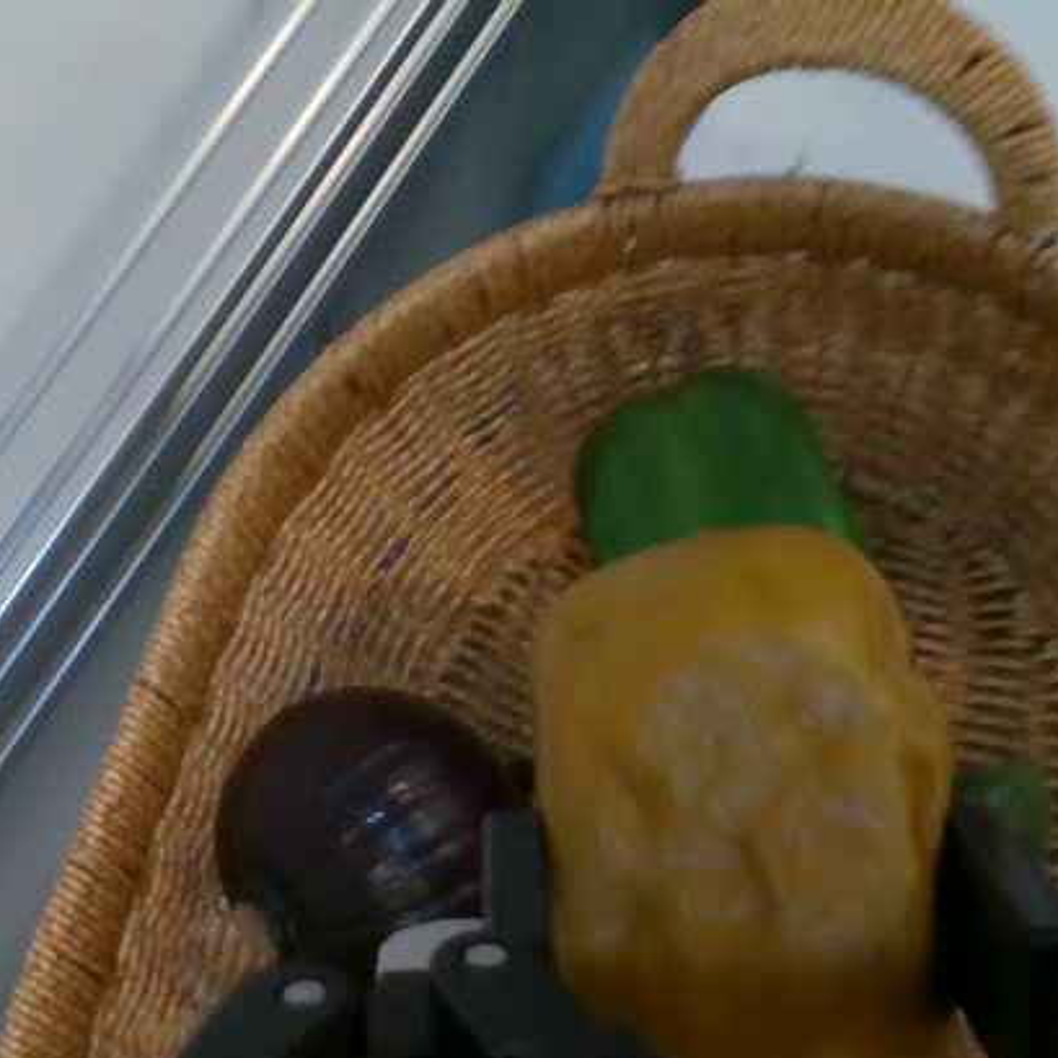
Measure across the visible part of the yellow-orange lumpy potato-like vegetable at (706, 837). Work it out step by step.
Actual span ≈ 4.2 cm
Edges: (549, 846), (942, 824)
Span in pixels = sqrt((942 - 549)^2 + (846 - 824)^2) = 394 px
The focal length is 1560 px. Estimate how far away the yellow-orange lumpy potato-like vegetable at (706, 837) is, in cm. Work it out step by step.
Distance from the camera = focal length * actual span / span in pixels = 1560 * 4.2 / 394 = 16.6 cm
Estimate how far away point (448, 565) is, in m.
0.442
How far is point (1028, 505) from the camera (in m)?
0.394
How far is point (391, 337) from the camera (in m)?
0.406
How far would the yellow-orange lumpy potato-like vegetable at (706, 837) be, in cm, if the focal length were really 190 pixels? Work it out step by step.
Distance from the camera = focal length * actual span / span in pixels = 190 * 4.2 / 394 = 2.0 cm
